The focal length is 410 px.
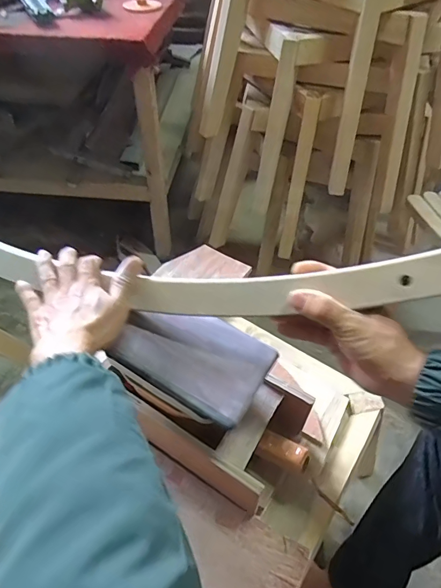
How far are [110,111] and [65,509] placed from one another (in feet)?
5.09

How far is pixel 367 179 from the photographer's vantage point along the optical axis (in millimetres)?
1063

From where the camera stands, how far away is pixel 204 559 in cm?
49.2

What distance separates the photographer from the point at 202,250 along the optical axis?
33.07 inches

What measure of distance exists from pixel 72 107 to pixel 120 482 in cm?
153.4

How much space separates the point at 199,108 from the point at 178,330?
0.70 metres

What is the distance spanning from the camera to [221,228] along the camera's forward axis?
1.21m

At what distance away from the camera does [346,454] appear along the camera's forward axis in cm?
59.9

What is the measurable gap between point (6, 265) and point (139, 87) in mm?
611

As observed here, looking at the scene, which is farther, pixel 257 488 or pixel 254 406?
pixel 254 406

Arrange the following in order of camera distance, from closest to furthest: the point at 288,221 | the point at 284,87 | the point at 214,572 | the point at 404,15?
the point at 214,572 → the point at 404,15 → the point at 284,87 → the point at 288,221

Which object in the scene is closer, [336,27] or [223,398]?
[223,398]

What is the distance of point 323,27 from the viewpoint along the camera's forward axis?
85.3 centimetres

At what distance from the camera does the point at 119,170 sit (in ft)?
3.87

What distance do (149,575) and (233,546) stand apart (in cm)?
34.0

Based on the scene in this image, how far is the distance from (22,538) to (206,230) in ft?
3.57

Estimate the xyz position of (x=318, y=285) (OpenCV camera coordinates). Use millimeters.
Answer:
(94, -8, 392)

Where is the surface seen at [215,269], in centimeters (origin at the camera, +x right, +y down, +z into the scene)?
(-0.9, -4.9, 81.0)

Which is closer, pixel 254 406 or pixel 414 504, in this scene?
pixel 254 406

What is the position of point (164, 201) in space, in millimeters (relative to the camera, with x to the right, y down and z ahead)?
(-163, -267, 1188)

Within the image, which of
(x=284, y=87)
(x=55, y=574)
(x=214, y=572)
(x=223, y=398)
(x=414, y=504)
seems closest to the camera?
(x=55, y=574)

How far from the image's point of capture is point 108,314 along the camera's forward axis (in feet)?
1.39

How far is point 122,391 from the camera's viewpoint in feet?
1.06
